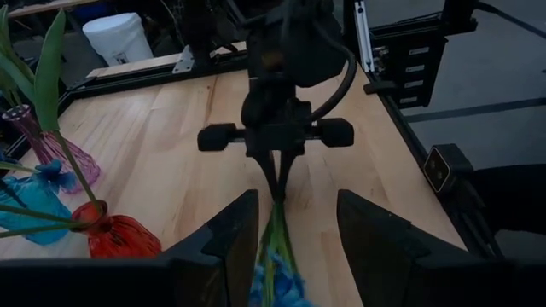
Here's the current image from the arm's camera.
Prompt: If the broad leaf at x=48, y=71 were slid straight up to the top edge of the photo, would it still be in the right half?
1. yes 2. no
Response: 2

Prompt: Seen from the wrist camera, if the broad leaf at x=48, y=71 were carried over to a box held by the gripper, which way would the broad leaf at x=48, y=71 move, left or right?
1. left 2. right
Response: 2

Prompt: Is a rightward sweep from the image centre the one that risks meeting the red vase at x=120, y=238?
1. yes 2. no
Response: 2

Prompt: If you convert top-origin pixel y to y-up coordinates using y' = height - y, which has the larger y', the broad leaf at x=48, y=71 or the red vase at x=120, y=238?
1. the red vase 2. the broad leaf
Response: 2

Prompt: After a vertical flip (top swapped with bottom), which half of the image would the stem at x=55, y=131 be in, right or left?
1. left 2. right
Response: 1

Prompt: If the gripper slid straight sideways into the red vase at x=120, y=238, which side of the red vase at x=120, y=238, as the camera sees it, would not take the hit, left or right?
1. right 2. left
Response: 2

